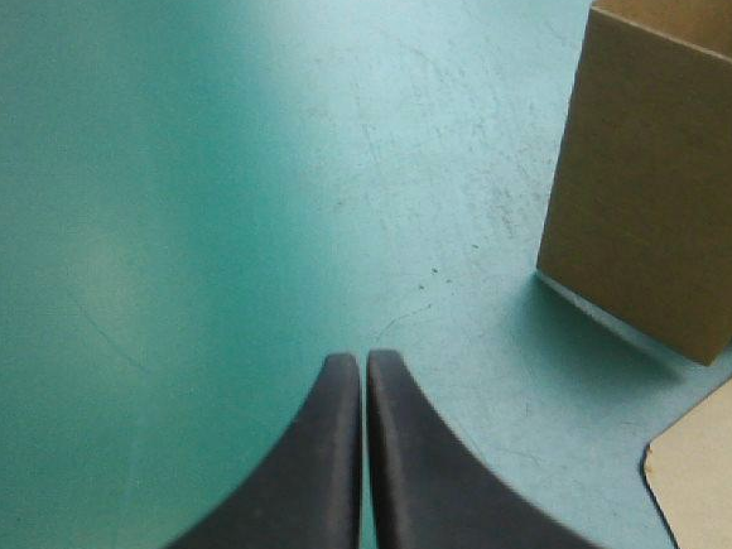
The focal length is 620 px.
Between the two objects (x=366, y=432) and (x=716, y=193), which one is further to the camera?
(x=716, y=193)

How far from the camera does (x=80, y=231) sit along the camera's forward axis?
16.40 inches

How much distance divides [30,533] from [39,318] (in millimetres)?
124

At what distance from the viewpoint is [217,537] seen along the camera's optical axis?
0.213ft

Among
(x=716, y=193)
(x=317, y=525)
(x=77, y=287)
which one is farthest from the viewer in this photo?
(x=77, y=287)

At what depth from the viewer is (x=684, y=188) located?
10.44 inches

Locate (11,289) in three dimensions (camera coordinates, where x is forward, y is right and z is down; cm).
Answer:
(39.9, -22.5, 0.9)

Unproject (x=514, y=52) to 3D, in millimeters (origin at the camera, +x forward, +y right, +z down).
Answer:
(464, 111, -167)

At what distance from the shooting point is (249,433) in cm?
34.9

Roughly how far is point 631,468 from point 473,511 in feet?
0.97

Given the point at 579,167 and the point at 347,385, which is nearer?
the point at 347,385

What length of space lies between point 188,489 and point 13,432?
10.8 cm

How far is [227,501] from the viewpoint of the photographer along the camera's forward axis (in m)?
0.07

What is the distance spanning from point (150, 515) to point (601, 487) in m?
0.23

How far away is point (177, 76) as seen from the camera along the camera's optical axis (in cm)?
47.8

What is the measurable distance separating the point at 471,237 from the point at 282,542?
1.128 ft

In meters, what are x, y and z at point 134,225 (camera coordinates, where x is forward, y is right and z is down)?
(0.417, -0.156, -0.033)

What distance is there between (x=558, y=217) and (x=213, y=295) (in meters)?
0.21

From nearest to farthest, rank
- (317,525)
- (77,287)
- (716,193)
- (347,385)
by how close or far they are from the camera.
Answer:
(317,525), (347,385), (716,193), (77,287)

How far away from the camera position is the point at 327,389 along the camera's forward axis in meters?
0.10

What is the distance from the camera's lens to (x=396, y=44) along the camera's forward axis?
1.568ft

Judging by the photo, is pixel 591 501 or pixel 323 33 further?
pixel 323 33

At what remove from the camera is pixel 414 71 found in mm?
463
